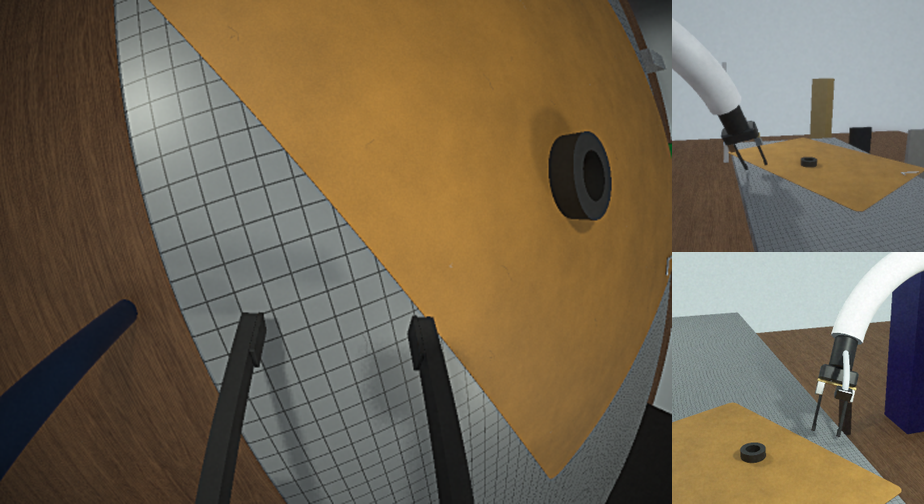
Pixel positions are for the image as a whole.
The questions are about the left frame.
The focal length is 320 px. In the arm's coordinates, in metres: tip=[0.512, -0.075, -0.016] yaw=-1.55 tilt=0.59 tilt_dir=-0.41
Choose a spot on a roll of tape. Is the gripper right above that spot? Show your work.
Roll of tape: at (572, 178)
Spot straight below the gripper: (325, 310)
Gap right in the image ≈ 0.134 m
Gap up in the image ≈ 0.067 m
Image right, in the arm's axes = (cos(yaw), sin(yaw)) = (cos(-1.55), sin(-1.55)) = (0.021, -1.000)
Image up, in the arm's axes = (-sin(yaw), cos(yaw)) = (1.000, 0.021)
Move = gap right · image right + gap up · image up = 0.134 · (0.021, -1.000) + 0.067 · (1.000, 0.021) = (0.070, -0.133) m
Target = tip + move = (0.512, -0.075) + (0.070, -0.133) = (0.582, -0.208) m
Length of the move = √(0.070² + (-0.133)²) = 0.150 m
Lined up (within 0.02 m)? 0.150 ≥ 0.02, so no
